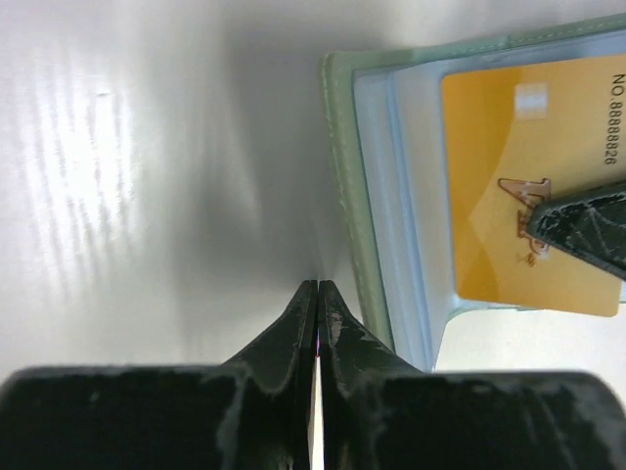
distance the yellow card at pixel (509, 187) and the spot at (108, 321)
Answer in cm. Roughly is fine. Approximately 13 centimetres.
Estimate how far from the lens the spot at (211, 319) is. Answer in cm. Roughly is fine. Approximately 15 centimetres.
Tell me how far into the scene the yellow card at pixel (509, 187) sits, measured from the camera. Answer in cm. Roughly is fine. Approximately 13 centimetres.
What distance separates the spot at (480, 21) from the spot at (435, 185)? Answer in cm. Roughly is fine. Approximately 6 centimetres.
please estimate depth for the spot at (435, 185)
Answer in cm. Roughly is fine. Approximately 14 centimetres.
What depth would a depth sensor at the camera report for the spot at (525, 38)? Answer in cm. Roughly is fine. Approximately 15 centimetres.
